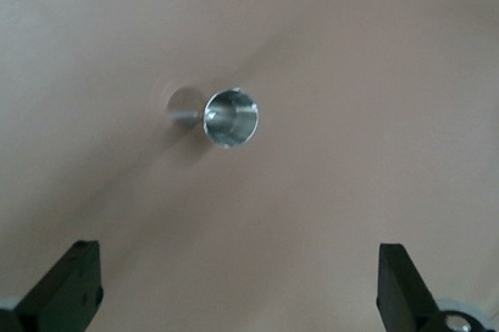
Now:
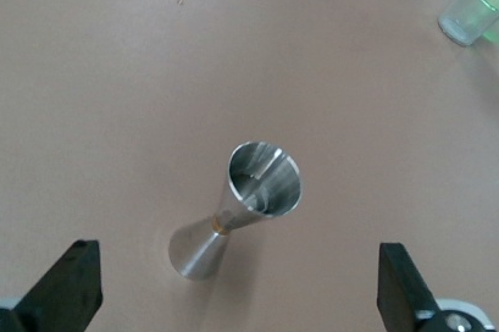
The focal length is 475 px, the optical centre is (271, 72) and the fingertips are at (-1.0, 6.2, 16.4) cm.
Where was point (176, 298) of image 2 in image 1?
[158, 128]
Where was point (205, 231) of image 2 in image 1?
[196, 104]
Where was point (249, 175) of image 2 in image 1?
[232, 102]
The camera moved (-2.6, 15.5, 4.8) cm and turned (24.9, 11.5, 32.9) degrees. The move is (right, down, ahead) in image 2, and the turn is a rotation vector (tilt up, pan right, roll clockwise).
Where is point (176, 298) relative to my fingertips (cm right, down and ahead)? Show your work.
Match in image 1: (158, 128)
Lens distortion: small
With the camera's turn undone = (158, 128) rotated by (-24.9, -11.5, -32.9) degrees = (153, 470)
Parallax in y = 470 - 298 = 172 px
Pixels from centre = 470 - 72 = 398 px
Depth = (focal length * move down - pixels from centre * move ahead) / parallax = (475 * 15.5 - 398 * 4.8) / 172 = (7362.5 - 1910.4) / 172 = 5452.1 / 172 = 31.7 cm
Right of the camera = (x - centre x) * depth / focal length = (176 - 271) * 31.7 / 475 = -6.3 cm
Down from the camera = (y - centre y) * depth / focal length = (298 - 72) * 31.7 / 475 = 15.1 cm
From the fingertips = (right, down, depth) - fingertips = (-6.3, 15.1, 31.7) - (-1.0, 6.2, 16.4) = (-5.3, 8.9, 15.3) cm
Between the fingers? no
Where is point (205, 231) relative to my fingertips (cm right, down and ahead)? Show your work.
Match in image 1: (196, 104)
Lens distortion: small
With the camera's turn undone = (196, 104) rotated by (-24.9, -11.5, -32.9) degrees = (181, 406)
Parallax in y = 406 - 231 = 175 px
Pixels from centre = 406 - 72 = 334 px
Depth = (focal length * move down - pixels from centre * move ahead) / parallax = (475 * 15.5 - 334 * 4.8) / 175 = (7362.5 - 1603.2) / 175 = 5759.3 / 175 = 32.9 cm
Right of the camera = (x - centre x) * depth / focal length = (205 - 271) * 32.9 / 475 = -4.6 cm
Down from the camera = (y - centre y) * depth / focal length = (231 - 72) * 32.9 / 475 = 11.0 cm
From the fingertips = (right, down, depth) - fingertips = (-4.6, 11.0, 32.9) - (-1.0, 6.2, 16.4) = (-3.6, 4.8, 16.5) cm
Between the fingers? no
